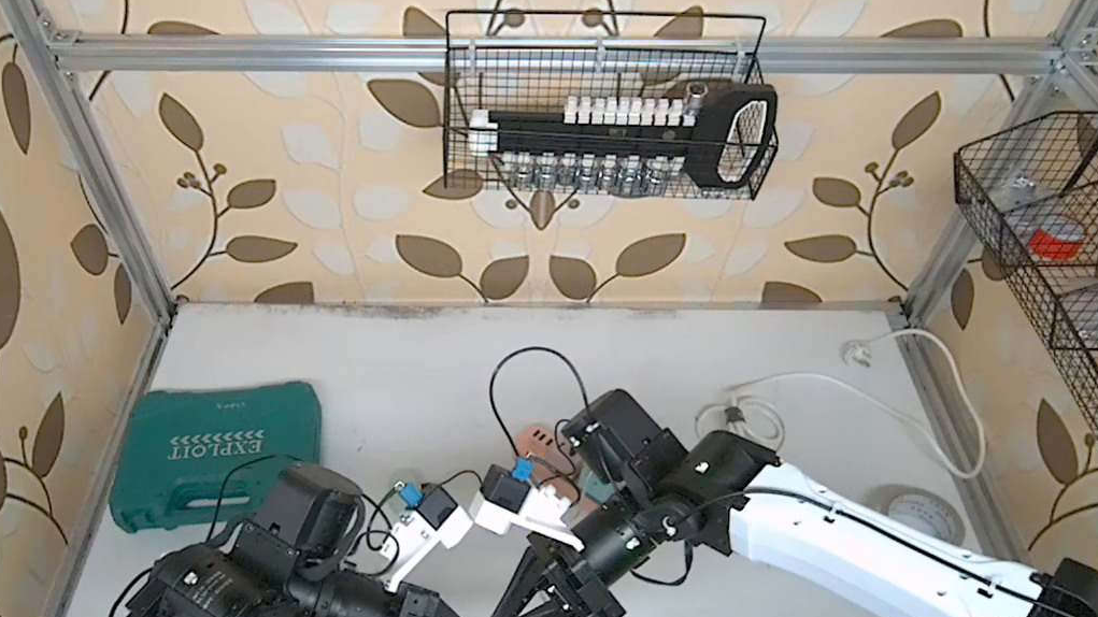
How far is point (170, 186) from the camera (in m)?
1.093
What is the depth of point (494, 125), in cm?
84.2
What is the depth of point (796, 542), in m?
0.526
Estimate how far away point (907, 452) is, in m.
1.056
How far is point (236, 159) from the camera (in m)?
1.072
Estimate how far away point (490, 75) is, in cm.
94.6
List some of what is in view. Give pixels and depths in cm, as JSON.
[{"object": "red object in basket", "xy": [1046, 244], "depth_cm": 81.7}, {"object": "green plastic tool case", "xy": [180, 460], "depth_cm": 99.5}, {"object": "black white socket set", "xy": [717, 134], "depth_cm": 85.5}]
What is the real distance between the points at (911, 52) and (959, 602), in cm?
72.8
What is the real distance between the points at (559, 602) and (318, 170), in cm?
70.1
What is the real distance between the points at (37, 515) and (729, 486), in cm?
82.5
